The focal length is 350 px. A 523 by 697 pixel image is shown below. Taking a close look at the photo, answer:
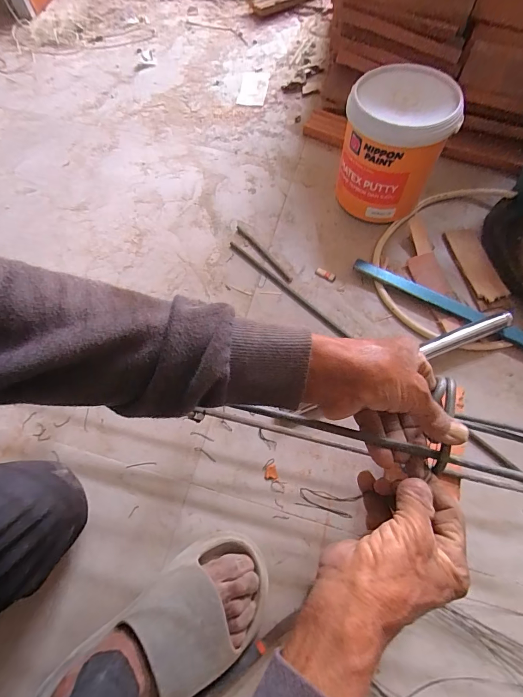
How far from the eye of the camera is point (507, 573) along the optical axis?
1.345ft

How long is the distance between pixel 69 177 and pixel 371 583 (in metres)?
0.78

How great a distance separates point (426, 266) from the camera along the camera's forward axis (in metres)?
0.57

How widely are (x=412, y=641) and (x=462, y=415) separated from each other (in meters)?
0.26

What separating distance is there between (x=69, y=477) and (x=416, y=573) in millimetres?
366

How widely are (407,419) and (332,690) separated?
0.627 ft

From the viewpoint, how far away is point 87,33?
825mm

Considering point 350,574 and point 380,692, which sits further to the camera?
point 380,692

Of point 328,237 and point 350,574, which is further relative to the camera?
point 328,237

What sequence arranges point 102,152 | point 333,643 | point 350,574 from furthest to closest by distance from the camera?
point 102,152 → point 350,574 → point 333,643

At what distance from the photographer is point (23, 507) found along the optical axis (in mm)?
342

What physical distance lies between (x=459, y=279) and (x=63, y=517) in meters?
0.64

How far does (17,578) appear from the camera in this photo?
32.6cm

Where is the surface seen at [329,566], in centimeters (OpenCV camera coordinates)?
(4.8, 15.4, 24.4)

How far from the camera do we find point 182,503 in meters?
0.45

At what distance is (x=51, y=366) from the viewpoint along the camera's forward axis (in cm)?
18.7

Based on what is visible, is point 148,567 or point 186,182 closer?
point 148,567

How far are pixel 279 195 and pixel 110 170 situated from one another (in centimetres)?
33.3

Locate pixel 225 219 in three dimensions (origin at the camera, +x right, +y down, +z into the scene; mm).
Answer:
(-64, -230, 620)

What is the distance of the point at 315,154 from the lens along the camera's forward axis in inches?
26.29

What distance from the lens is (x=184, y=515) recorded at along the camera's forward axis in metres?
0.44

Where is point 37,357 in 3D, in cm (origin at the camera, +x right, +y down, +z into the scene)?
(-11.8, 0.5, 18.2)

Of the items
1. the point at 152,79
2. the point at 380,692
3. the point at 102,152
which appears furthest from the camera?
the point at 152,79
